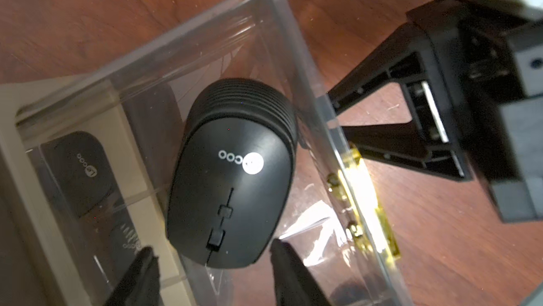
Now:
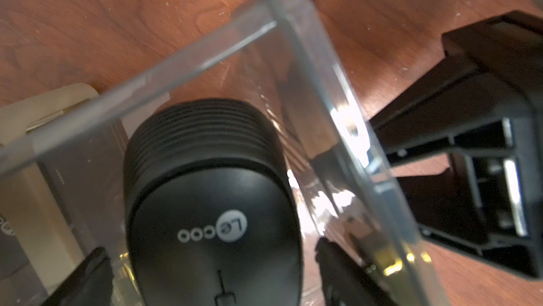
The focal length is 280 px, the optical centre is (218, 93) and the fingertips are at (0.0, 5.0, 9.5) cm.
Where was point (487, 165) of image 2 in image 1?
[414, 89]
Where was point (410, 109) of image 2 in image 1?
[366, 61]
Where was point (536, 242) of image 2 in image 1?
[455, 146]
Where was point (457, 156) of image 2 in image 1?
[400, 90]
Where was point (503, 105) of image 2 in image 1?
[414, 42]
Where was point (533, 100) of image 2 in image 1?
[431, 36]
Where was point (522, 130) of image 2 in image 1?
[427, 58]
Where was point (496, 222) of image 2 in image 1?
[430, 137]
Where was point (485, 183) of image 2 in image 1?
[421, 109]
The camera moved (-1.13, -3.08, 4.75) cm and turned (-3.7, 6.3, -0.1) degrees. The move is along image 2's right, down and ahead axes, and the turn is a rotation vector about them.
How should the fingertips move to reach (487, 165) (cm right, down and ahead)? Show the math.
Match in image 1: (414, 89)
Lens distortion: small
Without the rotation = (414, 89) rotated by (3.7, -6.3, 0.1) degrees = (372, 72)
Shift in x = 372 - 487 = -115 px
Pixels from centre = 372 - 218 = 154 px
Depth = (focal length * move right - pixels from centre * move ahead) / shift = (280 * (-1.13) - 154 * 4.75) / (-115) = (-316.4 - 731.5) / (-115) = -1047.9 / (-115) = 9.1 cm
Right of the camera = (x - centre x) * depth / focal length = (487 - 218) * 9.1 / 280 = 8.7 cm
Down from the camera = (y - centre y) * depth / focal length = (165 - 93) * 9.1 / 280 = 2.3 cm
Offset = (right, down, depth) - fingertips = (8.7, 2.3, 9.1) - (0.0, 5.0, 9.5) = (8.7, -2.7, -0.4) cm
Between the fingers? no
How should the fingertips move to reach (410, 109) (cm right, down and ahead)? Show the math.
Match in image 1: (366, 61)
Lens distortion: small
Without the rotation = (366, 61) rotated by (3.7, -6.3, 0.1) degrees = (330, 45)
Shift in x = 330 - 410 = -80 px
Pixels from centre = 330 - 218 = 112 px
Depth = (focal length * move right - pixels from centre * move ahead) / shift = (280 * (-1.13) - 112 * 4.75) / (-80) = (-316.4 - 532) / (-80) = -848.4 / (-80) = 10.6 cm
Right of the camera = (x - centre x) * depth / focal length = (410 - 218) * 10.6 / 280 = 7.3 cm
Down from the camera = (y - centre y) * depth / focal length = (109 - 93) * 10.6 / 280 = 0.6 cm
Offset = (right, down, depth) - fingertips = (7.3, 0.6, 10.6) - (0.0, 5.0, 9.5) = (7.3, -4.4, 1.1) cm
Between the fingers? no
